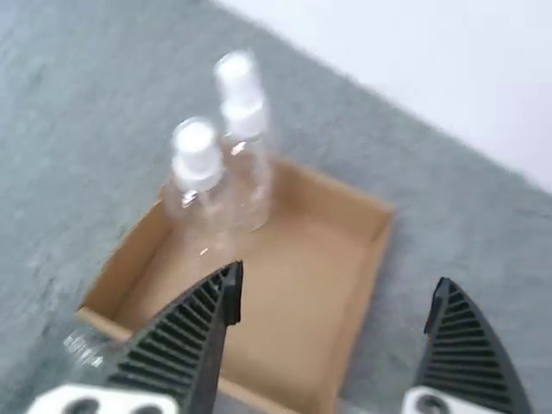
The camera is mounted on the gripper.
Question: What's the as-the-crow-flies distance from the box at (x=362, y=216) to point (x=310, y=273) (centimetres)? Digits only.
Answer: 7

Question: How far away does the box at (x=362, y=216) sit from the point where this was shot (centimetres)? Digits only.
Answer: 33

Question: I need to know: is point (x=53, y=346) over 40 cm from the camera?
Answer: No.

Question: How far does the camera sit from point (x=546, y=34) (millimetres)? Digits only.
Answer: 295

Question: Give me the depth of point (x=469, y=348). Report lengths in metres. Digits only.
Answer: 0.09

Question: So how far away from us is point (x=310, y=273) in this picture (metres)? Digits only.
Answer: 0.33

